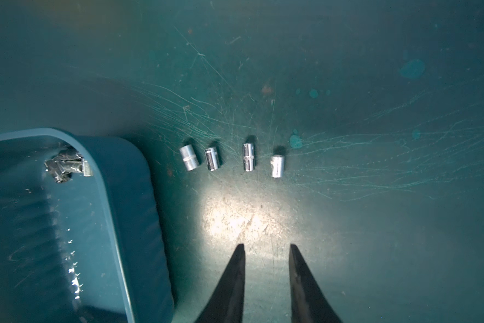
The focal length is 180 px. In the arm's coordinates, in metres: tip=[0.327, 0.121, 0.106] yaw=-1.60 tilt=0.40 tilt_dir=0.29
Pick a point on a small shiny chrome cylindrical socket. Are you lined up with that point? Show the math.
Small shiny chrome cylindrical socket: pixel (187, 151)
Going straight down, the gripper lands at: (274, 201)
Error right in the image ≈ -0.087 m
Error up in the image ≈ 0.047 m
Image right, in the arm's axes = (cos(yaw), sin(yaw)) = (cos(-1.60), sin(-1.60)) = (-0.029, -1.000)
Image up, in the arm's axes = (-sin(yaw), cos(yaw)) = (1.000, -0.029)
Move = error right × image right + error up × image up = -0.087 × (-0.029, -1.000) + 0.047 × (1.000, -0.029) = (0.050, 0.086) m
Goal = tip + move = (0.327, 0.121) + (0.050, 0.086) = (0.377, 0.207) m
Length of the move = √(0.050² + 0.086²) = 0.099 m
Lined up (within 0.02 m)? 0.099 ≥ 0.02, so no
